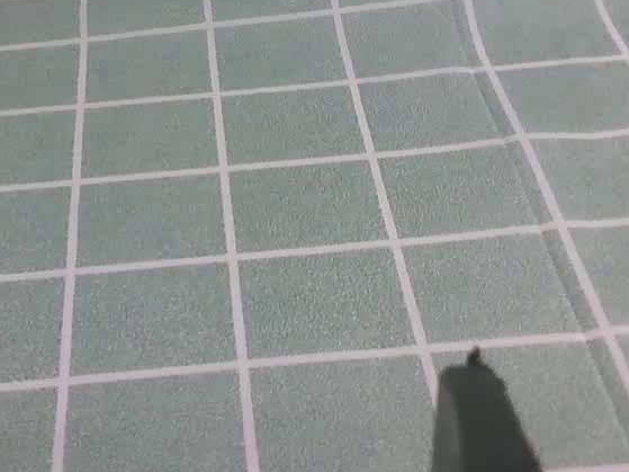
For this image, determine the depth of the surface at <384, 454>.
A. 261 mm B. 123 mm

A

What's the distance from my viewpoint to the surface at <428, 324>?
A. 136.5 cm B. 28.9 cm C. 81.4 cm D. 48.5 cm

B

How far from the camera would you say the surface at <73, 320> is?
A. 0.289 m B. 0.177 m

A

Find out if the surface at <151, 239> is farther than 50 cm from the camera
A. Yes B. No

B

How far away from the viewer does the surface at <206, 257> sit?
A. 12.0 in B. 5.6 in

A

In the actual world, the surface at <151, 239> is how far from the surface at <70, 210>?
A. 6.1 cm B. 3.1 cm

B

